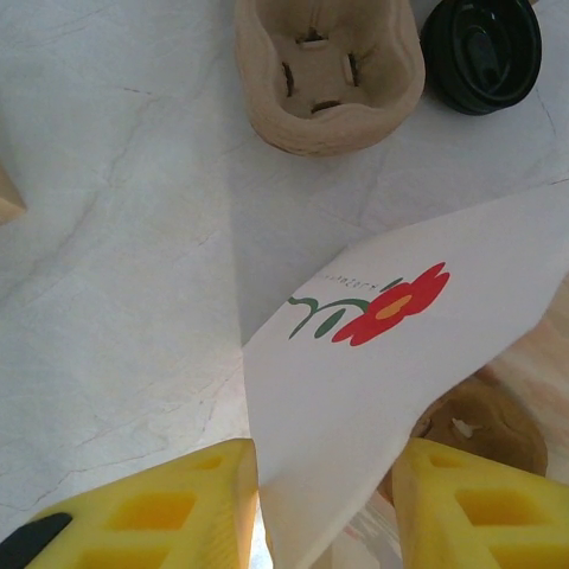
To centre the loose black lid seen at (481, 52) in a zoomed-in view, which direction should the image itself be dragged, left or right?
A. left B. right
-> A
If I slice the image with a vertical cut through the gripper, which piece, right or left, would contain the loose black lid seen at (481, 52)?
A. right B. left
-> A
